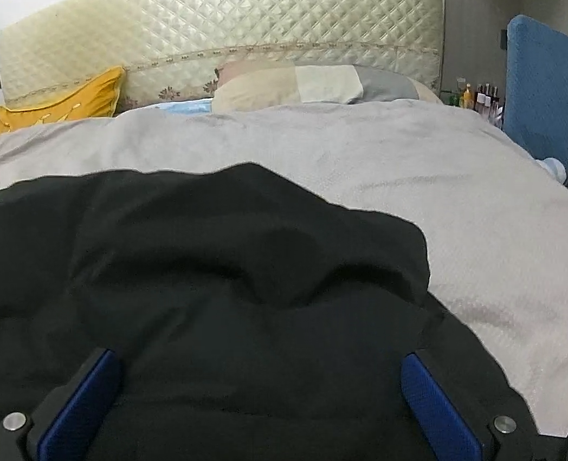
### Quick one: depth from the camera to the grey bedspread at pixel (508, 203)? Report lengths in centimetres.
41.5 cm

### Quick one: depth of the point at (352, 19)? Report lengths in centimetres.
94.1 cm

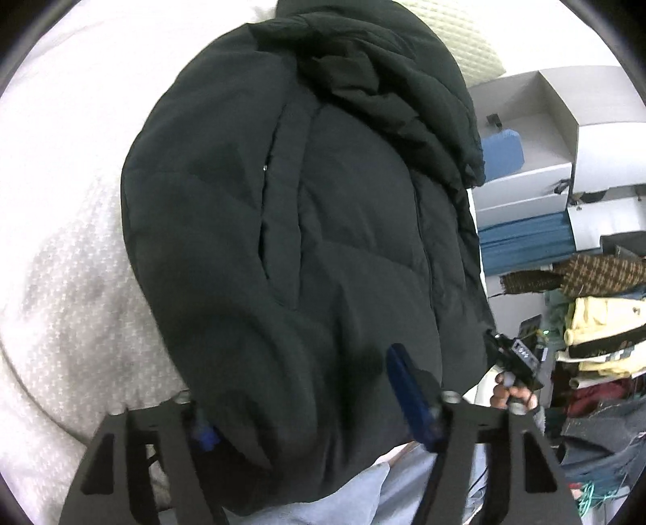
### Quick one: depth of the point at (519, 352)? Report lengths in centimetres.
28.5 cm

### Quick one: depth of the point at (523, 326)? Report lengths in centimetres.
31.9 cm

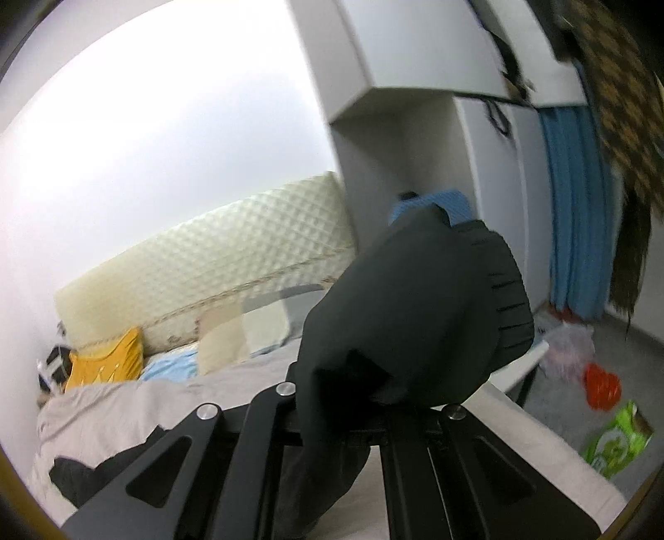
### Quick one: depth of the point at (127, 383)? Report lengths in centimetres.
71.8 cm

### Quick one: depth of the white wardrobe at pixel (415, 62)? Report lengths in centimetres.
58.2 cm

